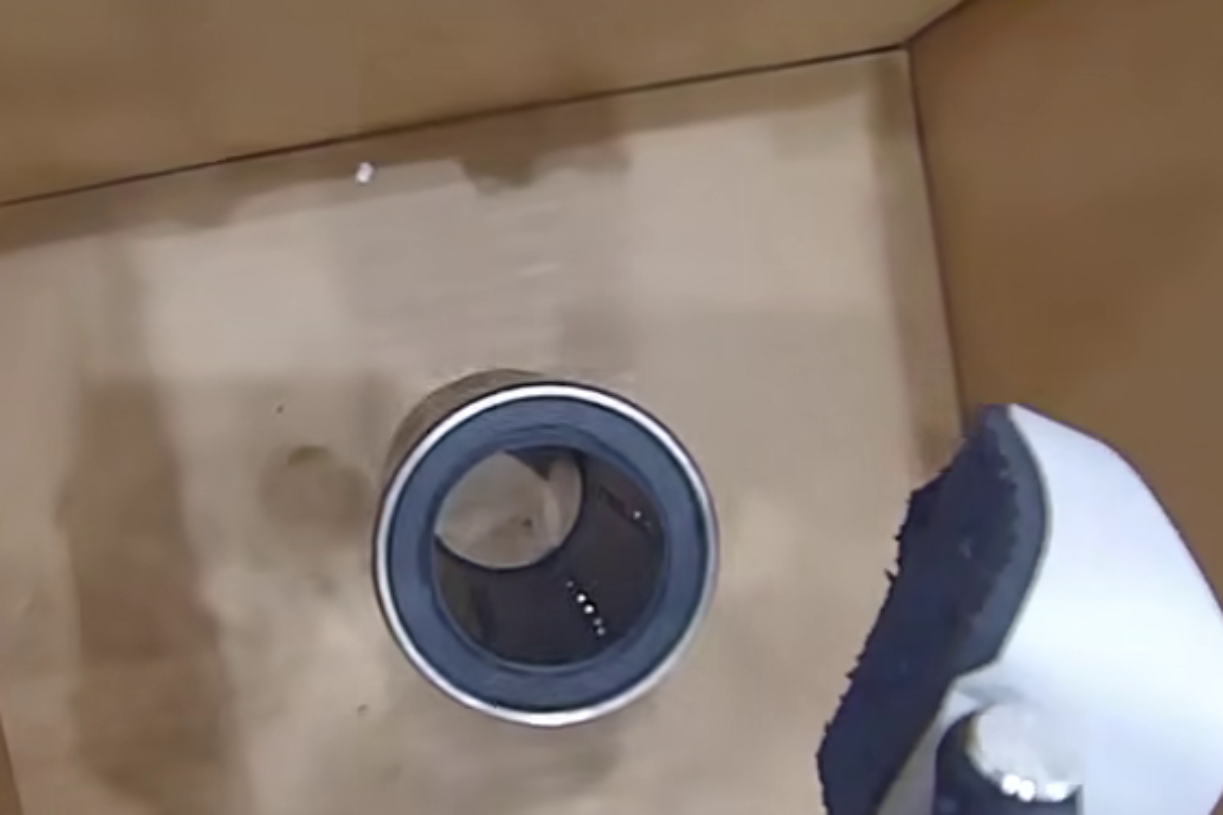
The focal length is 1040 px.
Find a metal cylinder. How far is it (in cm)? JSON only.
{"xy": [549, 523], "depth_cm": 21.8}
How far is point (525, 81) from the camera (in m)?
0.191
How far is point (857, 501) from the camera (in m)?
0.221
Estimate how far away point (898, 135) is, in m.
0.216
